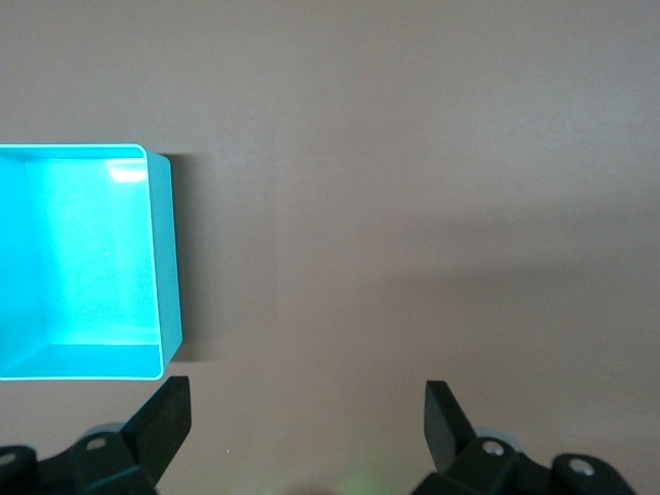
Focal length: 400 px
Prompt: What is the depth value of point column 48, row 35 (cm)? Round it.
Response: 57 cm

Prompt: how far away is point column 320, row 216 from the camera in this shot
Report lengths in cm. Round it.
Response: 62 cm

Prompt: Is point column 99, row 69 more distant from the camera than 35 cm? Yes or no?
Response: yes

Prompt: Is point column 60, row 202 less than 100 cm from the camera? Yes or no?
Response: yes

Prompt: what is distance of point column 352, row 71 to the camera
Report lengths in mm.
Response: 583 mm

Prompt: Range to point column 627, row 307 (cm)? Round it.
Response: 64 cm

